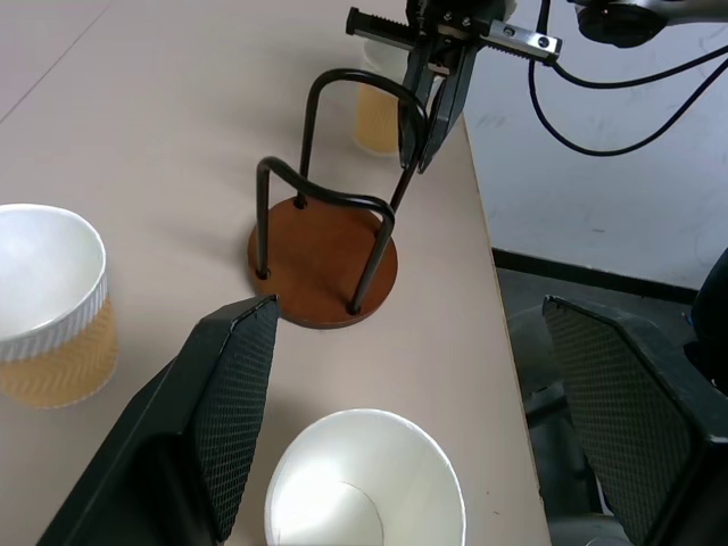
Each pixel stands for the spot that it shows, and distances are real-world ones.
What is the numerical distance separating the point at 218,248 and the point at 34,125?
18.5 cm

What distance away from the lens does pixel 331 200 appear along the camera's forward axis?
8.48 inches

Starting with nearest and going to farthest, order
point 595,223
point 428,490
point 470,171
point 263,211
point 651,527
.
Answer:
point 651,527, point 428,490, point 263,211, point 470,171, point 595,223

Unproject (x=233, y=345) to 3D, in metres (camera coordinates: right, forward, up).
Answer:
(-0.022, 0.074, -0.012)

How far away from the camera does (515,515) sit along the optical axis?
0.851 ft

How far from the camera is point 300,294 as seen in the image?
303 millimetres

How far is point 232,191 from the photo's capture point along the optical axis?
0.348 meters

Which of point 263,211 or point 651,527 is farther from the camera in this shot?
point 263,211

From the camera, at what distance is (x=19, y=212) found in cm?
20.4

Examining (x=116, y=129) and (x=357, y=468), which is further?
(x=116, y=129)

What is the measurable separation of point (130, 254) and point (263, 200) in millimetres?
116

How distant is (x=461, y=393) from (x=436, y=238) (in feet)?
0.430

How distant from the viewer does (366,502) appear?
0.241 metres

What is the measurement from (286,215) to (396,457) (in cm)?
20.3

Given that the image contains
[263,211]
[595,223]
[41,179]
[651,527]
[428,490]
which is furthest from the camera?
[595,223]

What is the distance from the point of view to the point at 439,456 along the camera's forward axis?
0.184 meters

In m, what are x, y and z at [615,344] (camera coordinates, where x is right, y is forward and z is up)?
(0.043, 0.076, -0.012)

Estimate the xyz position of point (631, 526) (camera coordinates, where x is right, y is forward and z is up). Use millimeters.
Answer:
(43, 71, -41)

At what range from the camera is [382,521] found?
0.776 ft

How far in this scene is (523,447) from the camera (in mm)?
285

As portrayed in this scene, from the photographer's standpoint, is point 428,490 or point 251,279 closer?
point 428,490

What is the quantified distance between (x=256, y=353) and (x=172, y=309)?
0.219 m

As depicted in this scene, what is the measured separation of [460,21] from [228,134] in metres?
0.227
